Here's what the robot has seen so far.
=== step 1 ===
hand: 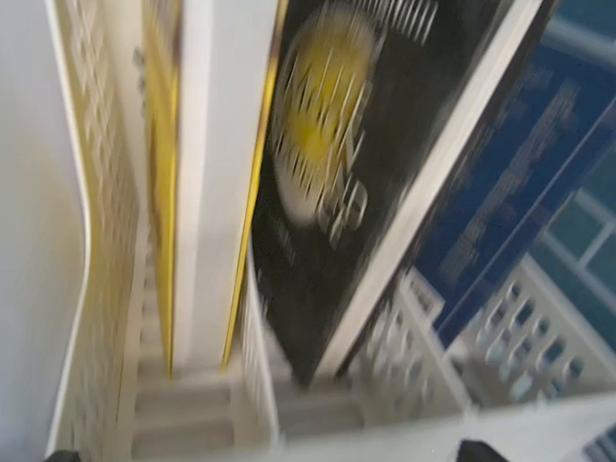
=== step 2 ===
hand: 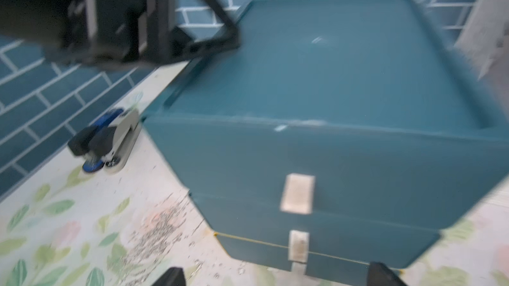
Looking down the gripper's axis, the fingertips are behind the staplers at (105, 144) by 291 mm.
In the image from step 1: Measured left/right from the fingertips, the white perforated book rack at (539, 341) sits 154 mm to the right.
